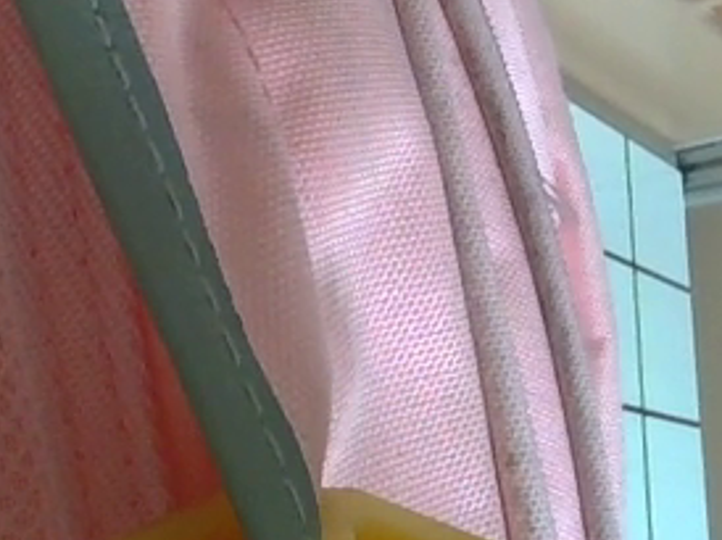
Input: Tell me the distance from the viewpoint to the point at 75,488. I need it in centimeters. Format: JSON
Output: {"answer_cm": 11.2}
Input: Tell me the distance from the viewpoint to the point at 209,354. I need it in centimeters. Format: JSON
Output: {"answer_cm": 7.9}
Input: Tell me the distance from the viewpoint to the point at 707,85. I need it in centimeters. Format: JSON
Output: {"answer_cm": 77.2}
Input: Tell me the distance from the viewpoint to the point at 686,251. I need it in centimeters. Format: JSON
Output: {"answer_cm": 83.0}
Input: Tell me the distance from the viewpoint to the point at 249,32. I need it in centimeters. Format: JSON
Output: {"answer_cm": 12.5}
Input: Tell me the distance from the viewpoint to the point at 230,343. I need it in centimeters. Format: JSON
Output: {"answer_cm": 8.0}
